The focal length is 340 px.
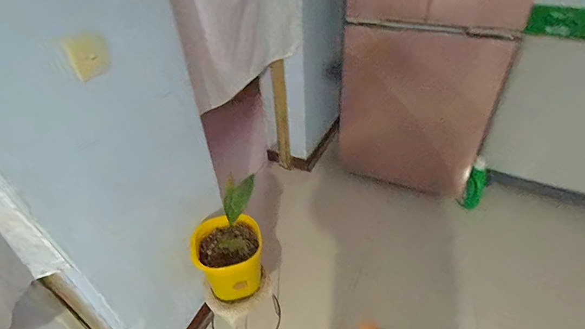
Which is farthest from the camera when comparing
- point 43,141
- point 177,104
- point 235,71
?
point 235,71

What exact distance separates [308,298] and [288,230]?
372mm

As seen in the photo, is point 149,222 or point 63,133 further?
point 149,222

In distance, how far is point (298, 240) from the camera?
1.843 meters

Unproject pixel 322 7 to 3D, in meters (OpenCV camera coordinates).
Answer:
(0.133, -0.698, 1.488)

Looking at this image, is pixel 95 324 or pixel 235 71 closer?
pixel 95 324

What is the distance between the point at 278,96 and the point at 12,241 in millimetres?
1459

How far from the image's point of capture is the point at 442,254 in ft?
6.969

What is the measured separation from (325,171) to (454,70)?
35.79 inches

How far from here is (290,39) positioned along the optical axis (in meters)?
1.651

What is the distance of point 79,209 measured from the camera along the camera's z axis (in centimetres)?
82.2

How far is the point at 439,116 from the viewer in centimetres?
188.1

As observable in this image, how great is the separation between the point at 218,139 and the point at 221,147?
0.070 m

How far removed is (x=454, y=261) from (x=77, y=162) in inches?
81.90

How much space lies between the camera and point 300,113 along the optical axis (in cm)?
202.5

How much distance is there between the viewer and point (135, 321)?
1.081m

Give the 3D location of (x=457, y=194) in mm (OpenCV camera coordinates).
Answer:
(978, 178, 1984)

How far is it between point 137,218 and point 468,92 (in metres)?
1.623

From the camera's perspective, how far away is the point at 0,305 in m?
0.731

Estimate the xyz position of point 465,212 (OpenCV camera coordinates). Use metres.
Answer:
(1.028, 0.286, 2.001)

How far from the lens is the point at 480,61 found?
1.529m

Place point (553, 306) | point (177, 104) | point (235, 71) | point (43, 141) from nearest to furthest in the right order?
point (43, 141), point (177, 104), point (235, 71), point (553, 306)

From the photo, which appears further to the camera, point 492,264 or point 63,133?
point 492,264
